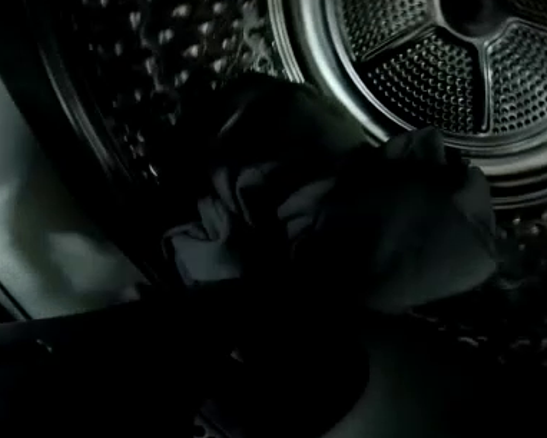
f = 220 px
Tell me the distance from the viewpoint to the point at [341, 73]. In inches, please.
12
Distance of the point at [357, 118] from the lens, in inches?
13
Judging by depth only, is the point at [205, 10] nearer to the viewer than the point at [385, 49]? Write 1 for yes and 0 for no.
1
